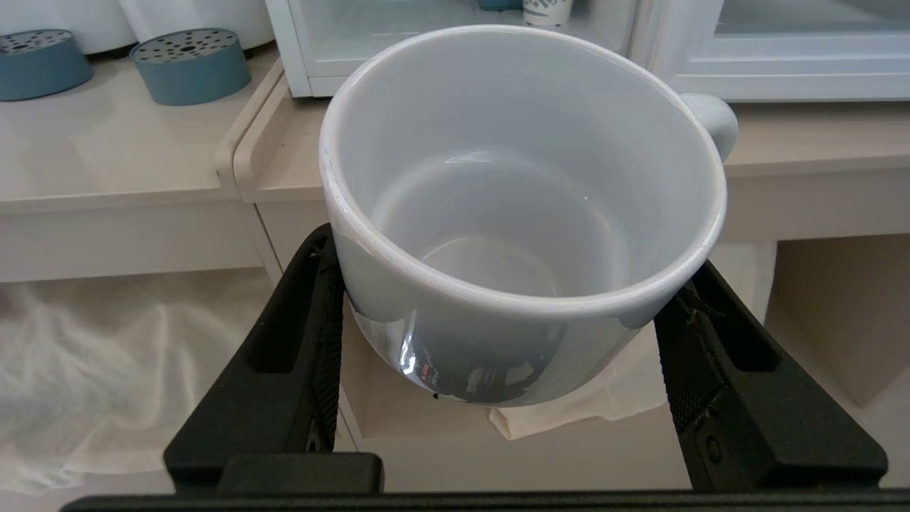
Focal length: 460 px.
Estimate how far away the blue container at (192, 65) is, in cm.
49.6
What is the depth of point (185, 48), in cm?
54.0
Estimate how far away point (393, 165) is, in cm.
11.9
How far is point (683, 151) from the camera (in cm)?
9.9
